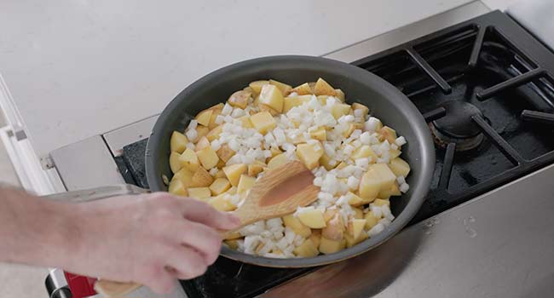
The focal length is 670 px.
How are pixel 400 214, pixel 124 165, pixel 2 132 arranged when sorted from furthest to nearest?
pixel 2 132 → pixel 124 165 → pixel 400 214

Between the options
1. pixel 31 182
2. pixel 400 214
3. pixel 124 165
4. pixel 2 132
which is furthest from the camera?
pixel 2 132

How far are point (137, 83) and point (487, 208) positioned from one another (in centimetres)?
64

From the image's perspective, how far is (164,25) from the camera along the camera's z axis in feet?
4.25

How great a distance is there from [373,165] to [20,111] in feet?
2.03

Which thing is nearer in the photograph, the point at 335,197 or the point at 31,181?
the point at 335,197

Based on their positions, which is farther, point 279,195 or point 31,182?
point 31,182

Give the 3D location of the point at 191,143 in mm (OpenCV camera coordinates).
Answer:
(-129, -8, 1001)

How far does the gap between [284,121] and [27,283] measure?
48.6 inches

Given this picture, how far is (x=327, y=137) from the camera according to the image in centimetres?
100

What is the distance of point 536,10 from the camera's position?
1.24 m

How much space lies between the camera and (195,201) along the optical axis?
2.42 feet

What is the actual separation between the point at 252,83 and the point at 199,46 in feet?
0.84

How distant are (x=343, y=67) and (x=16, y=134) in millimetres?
586

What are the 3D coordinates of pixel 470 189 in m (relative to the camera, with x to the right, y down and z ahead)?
(0.28, 0.06, 0.97)

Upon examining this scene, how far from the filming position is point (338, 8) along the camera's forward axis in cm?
134

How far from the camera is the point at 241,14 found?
133cm

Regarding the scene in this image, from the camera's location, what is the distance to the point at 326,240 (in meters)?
0.88

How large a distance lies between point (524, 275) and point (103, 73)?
2.57 ft

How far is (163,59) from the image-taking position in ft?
4.07

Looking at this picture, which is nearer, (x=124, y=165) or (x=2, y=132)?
(x=124, y=165)

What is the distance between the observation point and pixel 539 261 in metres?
0.91

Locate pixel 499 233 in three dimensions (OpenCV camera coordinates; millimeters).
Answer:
(314, 120, 943)
